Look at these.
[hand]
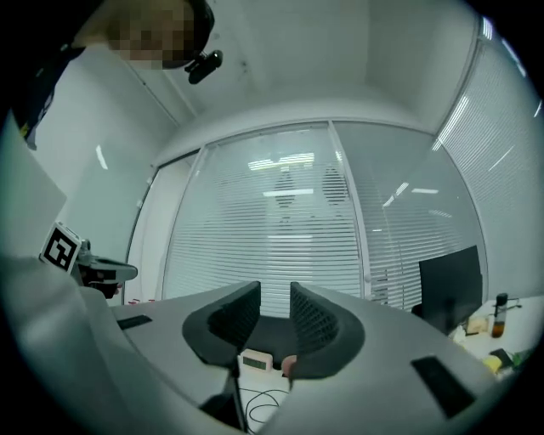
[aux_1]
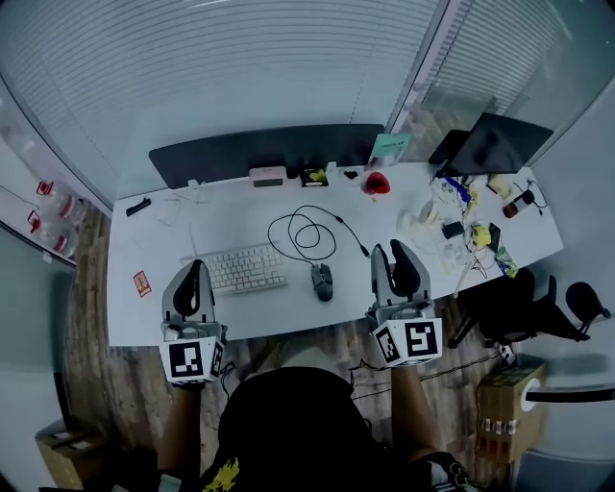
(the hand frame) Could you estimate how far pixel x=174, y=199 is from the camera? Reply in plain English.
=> Pixel x=174, y=199 appears at a camera distance of 1.128 m.
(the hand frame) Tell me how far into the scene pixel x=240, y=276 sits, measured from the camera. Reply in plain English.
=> Pixel x=240, y=276 lies at roughly 0.659 m from the camera.
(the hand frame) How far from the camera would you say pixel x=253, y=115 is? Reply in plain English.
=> Looking through the camera, pixel x=253, y=115 is about 1.226 m away.
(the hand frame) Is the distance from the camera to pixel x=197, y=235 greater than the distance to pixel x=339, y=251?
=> yes
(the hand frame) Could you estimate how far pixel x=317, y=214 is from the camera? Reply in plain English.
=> The estimated depth of pixel x=317, y=214 from the camera is 0.699 m.
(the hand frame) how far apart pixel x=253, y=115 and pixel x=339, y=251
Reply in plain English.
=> Measured point to point, pixel x=253, y=115 and pixel x=339, y=251 are 1.590 m apart.
